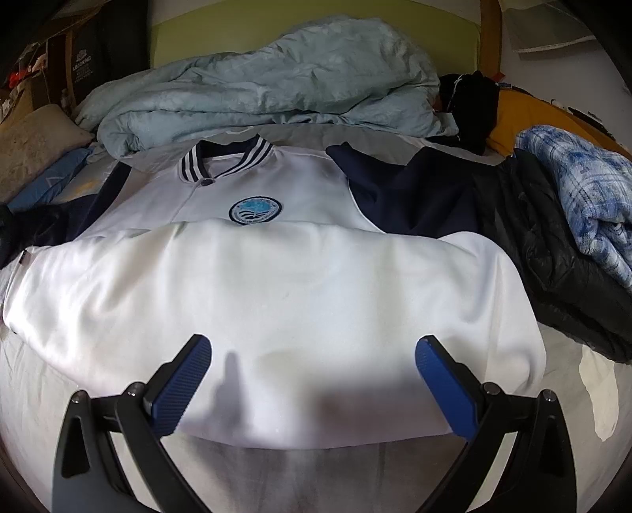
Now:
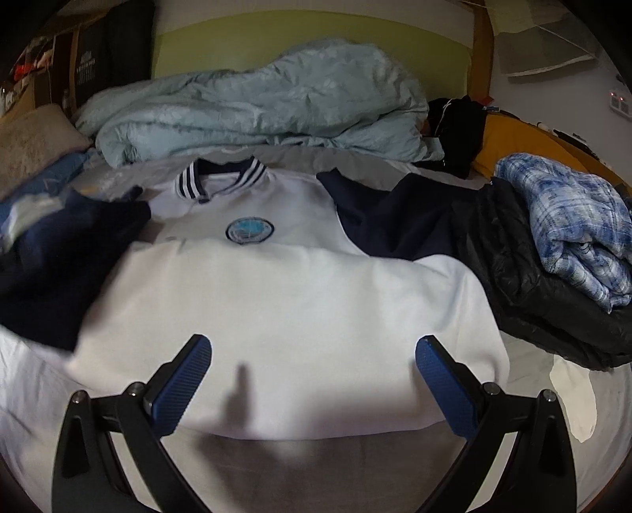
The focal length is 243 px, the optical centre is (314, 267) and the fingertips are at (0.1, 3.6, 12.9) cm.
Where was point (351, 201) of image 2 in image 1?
[364, 175]
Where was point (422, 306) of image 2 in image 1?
[450, 291]
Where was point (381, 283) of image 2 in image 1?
[403, 264]
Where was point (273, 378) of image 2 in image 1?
[279, 375]
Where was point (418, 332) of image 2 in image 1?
[445, 322]
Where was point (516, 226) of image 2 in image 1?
[545, 202]
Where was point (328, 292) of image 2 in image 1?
[342, 274]
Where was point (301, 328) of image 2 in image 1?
[311, 316]
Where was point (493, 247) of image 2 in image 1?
[523, 225]
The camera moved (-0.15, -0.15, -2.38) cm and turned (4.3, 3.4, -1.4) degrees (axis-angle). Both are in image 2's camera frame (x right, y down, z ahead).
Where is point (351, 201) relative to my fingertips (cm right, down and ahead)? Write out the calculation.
Match in image 1: (364, 175)
Lens distortion: small
With the camera's turn undone = (364, 175) rotated by (-4.3, -3.4, 1.4) degrees = (350, 197)
Shift in y = 197 - 201 = -4 px, too small to triangulate
Depth: about 29.7 cm
Right of the camera: about 4.7 cm
Down from the camera: about -8.3 cm
Offset = (right, down, depth) - fingertips = (4.7, -8.3, 29.7) - (0.1, 3.6, 12.9) = (4.6, -11.9, 16.8) cm
Between the fingers? no
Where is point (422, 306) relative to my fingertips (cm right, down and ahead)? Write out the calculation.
Match in image 1: (450, 291)
Lens distortion: too large to triangulate
Depth: about 15.4 cm
Right of the camera: about 7.4 cm
Down from the camera: about 2.7 cm
Offset = (right, down, depth) - fingertips = (7.4, 2.7, 15.4) - (0.1, 3.6, 12.9) = (7.3, -0.9, 2.5) cm
Between the fingers? no
